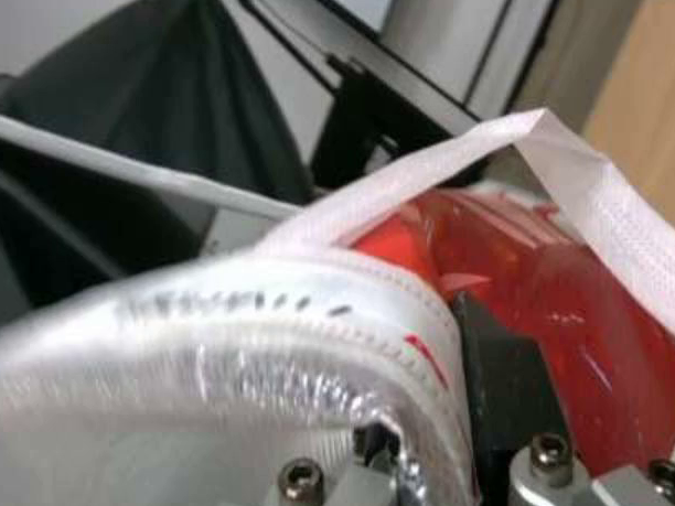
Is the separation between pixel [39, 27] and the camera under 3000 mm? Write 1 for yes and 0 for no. 1
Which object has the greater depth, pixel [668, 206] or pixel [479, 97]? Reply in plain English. Pixel [479, 97], by depth.
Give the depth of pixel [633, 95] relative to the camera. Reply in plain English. The camera is 597 mm from pixel [633, 95].
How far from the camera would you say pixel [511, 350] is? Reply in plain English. Pixel [511, 350] sits about 114 mm away.
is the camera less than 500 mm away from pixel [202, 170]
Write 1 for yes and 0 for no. 0
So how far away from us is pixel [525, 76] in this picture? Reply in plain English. Estimated at 2657 mm.
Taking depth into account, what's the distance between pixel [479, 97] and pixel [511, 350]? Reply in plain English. Roughly 2678 mm in a straight line.
